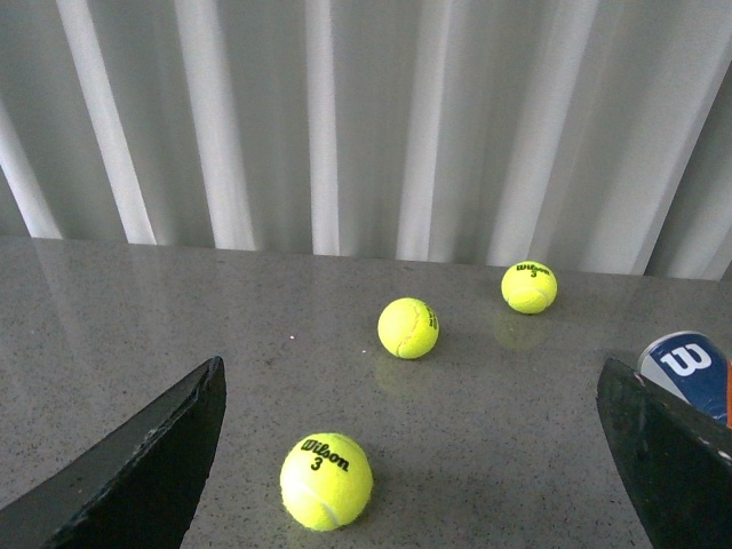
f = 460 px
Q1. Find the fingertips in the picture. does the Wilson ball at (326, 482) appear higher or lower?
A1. Lower

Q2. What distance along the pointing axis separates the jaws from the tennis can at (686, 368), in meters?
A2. 0.20

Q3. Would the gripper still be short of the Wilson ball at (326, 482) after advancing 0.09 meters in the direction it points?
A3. Yes

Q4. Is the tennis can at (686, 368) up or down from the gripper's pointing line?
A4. down

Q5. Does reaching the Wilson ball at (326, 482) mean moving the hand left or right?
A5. left

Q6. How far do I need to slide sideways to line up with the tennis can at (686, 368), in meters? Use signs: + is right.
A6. 0.25

